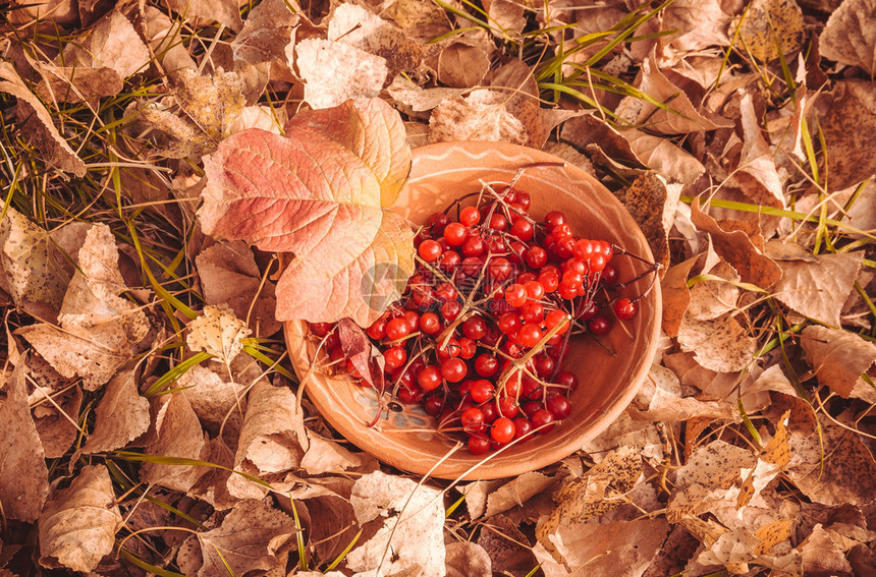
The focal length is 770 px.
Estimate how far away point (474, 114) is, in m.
0.332
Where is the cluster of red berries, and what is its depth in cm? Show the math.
Pixel: (492, 319)
Edges: (428, 410), (565, 221)
Apparent size = √((565 - 428)² + (410 - 221)²) = 233 px
Real size ≈ 8.9 cm
Depth = focal length · real size / apparent size = 770 · 8.9 / 233 = 29.4 cm
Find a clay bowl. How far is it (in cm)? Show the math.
Pixel: (585, 355)
Edges: (407, 468), (594, 178)
Apparent size = √((594 - 407)² + (468 - 178)²) = 345 px
Real size ≈ 13.3 cm
Depth = focal length · real size / apparent size = 770 · 13.3 / 345 = 29.7 cm
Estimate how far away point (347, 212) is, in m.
0.283
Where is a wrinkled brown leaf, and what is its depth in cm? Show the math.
Pixel: (266, 439)
Edges: (250, 498), (280, 387)
Apparent size = √((280 - 250)² + (498 - 387)²) = 115 px
Real size ≈ 4.4 cm
Depth = focal length · real size / apparent size = 770 · 4.4 / 115 = 29.5 cm
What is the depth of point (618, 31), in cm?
36.5
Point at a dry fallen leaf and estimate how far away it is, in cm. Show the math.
Pixel: (320, 208)
Edges: (259, 130), (379, 313)
Apparent size = √((379 - 259)² + (313 - 130)²) = 219 px
Real size ≈ 7.9 cm
Depth = focal length · real size / apparent size = 770 · 7.9 / 219 = 27.8 cm
